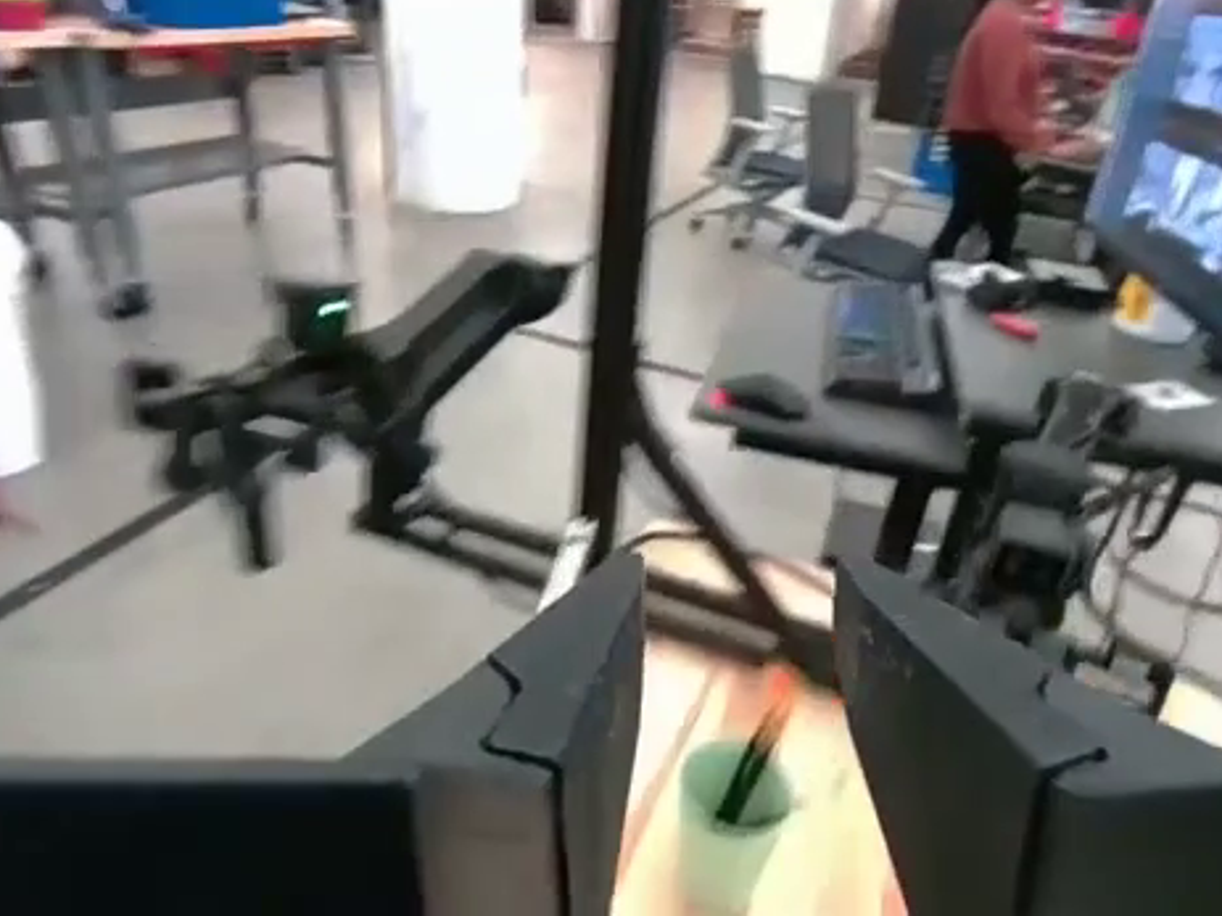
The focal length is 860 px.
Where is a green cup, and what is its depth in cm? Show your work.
Position in the image: (724, 848)
Opposite edges: (682, 827), (779, 827)
Size in the image = 779 - 682 = 97 px
Actual size: about 6.3 cm
Depth = focal length * actual size / size in the image = 860 * 6.3 / 97 = 55.9 cm
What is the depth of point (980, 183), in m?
3.187
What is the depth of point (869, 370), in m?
1.197
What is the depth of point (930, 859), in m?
0.078
